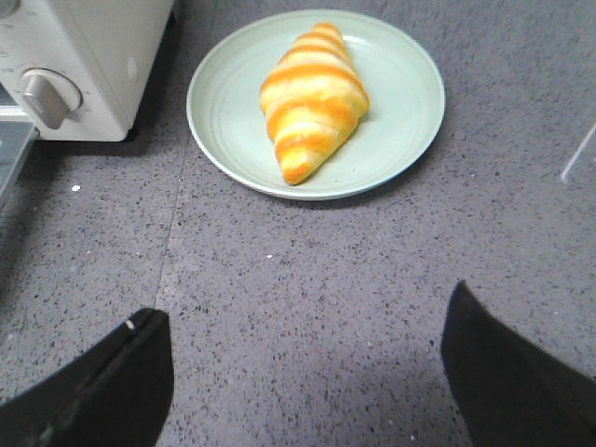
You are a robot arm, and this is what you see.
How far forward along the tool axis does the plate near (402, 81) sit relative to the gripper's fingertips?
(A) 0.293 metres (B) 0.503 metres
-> A
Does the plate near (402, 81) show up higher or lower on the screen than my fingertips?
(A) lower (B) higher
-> B
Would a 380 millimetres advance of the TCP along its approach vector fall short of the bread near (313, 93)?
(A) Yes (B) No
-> B
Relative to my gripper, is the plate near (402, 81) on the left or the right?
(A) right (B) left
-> A
